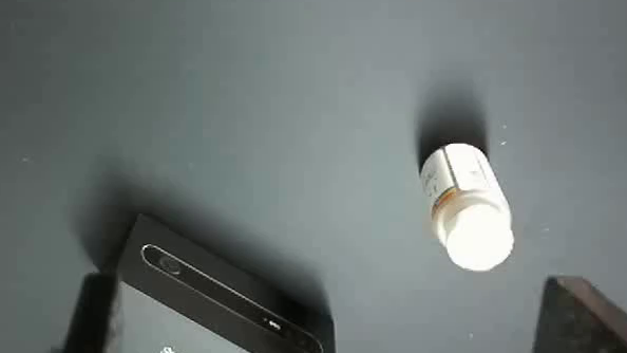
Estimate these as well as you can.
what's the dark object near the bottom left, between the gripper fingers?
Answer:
a black box with a device pictured on it
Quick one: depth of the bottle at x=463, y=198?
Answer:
About 21.4 inches.
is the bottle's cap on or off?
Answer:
the cap is on.
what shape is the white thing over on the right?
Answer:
it's roughly a cylinder.
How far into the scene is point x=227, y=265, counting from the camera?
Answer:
About 25.9 inches.
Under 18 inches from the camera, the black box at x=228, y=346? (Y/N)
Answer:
N.
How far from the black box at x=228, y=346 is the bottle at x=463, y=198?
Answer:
About 8.0 inches.
